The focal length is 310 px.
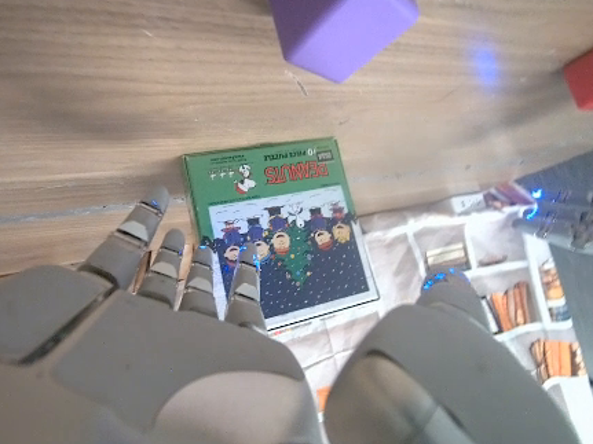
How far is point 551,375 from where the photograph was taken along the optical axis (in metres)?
0.910

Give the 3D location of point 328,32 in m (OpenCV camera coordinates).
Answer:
(0.010, -0.066, 0.124)

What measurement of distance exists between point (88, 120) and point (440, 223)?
88.3 centimetres

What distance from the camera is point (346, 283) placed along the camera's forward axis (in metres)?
0.284

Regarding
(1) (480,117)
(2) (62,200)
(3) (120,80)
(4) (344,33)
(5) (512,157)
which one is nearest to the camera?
(4) (344,33)

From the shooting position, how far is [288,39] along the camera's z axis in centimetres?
12.8

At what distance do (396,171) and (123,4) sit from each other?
44.2 cm

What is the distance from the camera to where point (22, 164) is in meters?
0.196

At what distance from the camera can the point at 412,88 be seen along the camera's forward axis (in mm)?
279

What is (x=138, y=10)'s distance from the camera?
5.14 inches

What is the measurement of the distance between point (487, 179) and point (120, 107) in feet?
2.688

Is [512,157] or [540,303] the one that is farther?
[540,303]

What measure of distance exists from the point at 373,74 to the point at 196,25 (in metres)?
0.139

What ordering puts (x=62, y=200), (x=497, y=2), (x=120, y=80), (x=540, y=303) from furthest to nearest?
(x=540, y=303) → (x=62, y=200) → (x=497, y=2) → (x=120, y=80)

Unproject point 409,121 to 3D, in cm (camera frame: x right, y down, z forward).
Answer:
(11.0, -9.4, 34.4)

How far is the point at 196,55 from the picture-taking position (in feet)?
0.542

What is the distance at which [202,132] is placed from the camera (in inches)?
9.29

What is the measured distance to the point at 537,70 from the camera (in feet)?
1.065

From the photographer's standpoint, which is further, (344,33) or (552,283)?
(552,283)

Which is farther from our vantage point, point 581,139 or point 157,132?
point 581,139

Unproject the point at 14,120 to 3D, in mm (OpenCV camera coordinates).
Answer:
(-167, -56, 159)

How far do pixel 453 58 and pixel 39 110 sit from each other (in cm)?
28.3

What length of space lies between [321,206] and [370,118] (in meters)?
0.090
